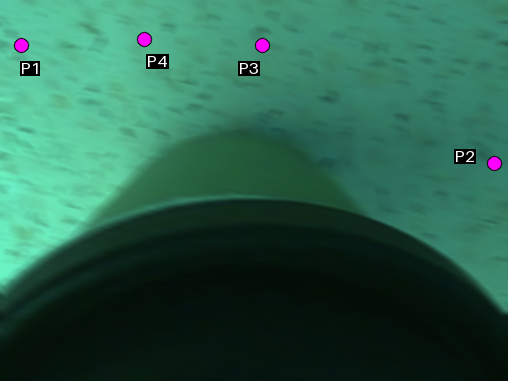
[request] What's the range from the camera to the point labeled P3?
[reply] approximately 19.1cm
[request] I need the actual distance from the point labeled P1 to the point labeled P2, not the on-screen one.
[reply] approximately 12.7cm
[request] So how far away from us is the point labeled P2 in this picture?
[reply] approximately 20.1cm
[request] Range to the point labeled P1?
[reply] approximately 18.8cm
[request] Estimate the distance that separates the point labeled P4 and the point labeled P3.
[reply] approximately 3.0cm
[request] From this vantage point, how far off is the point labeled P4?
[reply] approximately 18.9cm
